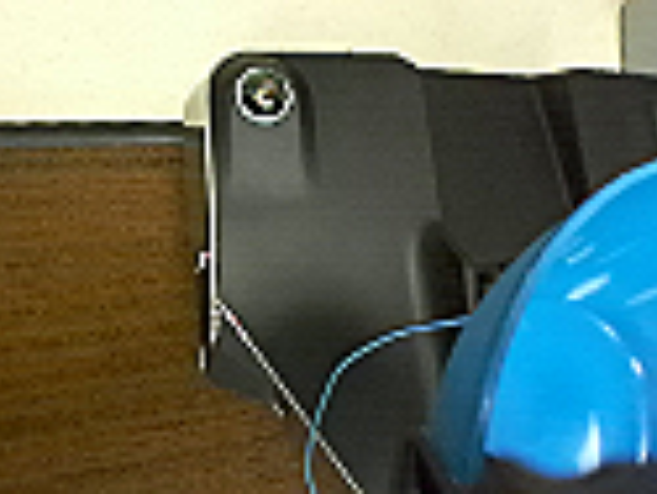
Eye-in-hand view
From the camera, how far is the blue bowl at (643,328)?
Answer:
The z-distance from the camera to the blue bowl at (643,328) is 18.0 centimetres.
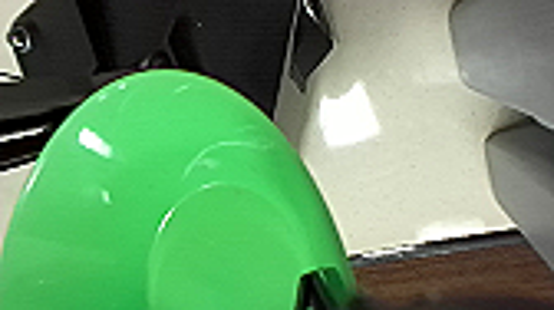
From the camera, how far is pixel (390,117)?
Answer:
The z-distance from the camera to pixel (390,117) is 75.1 centimetres.
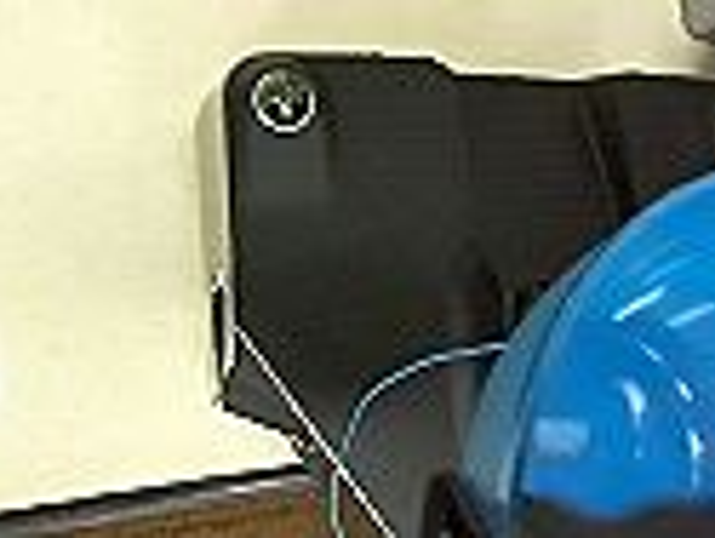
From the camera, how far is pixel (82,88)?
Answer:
The z-distance from the camera to pixel (82,88) is 71.0 centimetres.
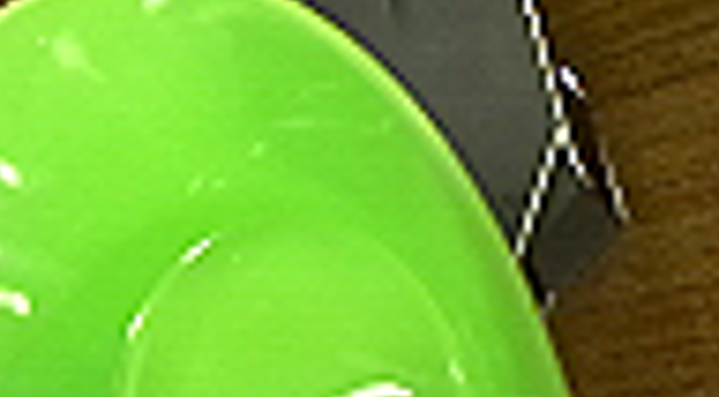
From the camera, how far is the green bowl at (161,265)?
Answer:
The z-distance from the camera to the green bowl at (161,265) is 19.9 centimetres.
